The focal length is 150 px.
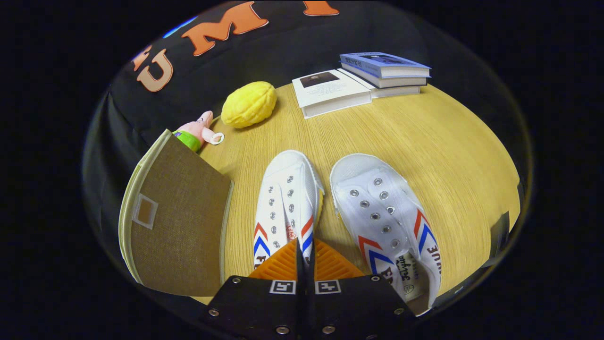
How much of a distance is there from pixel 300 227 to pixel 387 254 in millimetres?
84

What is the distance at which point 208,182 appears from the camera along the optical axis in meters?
0.21

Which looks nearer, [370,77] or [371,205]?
[371,205]

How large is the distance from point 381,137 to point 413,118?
0.10 metres

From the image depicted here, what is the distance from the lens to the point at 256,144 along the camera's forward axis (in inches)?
12.88

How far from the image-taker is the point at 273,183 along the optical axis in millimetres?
180

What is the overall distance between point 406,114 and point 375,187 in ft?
0.76

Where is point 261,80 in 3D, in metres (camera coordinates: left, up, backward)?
(0.196, 0.482, -0.535)

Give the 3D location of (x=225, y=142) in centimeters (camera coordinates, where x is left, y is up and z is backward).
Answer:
(22.6, 10.8, -38.4)

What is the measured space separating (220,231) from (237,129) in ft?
1.12

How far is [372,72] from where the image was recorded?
25.1 centimetres

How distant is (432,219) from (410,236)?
0.07m

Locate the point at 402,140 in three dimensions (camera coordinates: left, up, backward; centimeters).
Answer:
(-16.1, 7.0, -21.8)

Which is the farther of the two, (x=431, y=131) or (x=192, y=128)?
(x=192, y=128)

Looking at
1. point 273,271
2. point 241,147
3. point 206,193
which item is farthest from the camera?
point 241,147

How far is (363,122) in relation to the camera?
10.65 inches

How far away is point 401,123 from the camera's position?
0.782ft

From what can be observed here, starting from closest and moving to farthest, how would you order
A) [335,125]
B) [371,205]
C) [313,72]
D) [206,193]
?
1. [371,205]
2. [206,193]
3. [335,125]
4. [313,72]

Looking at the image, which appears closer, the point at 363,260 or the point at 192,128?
the point at 363,260

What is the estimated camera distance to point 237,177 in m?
0.28

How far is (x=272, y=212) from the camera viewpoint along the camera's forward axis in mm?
160

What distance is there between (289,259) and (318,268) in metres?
0.02

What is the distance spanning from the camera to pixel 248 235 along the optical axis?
201 millimetres
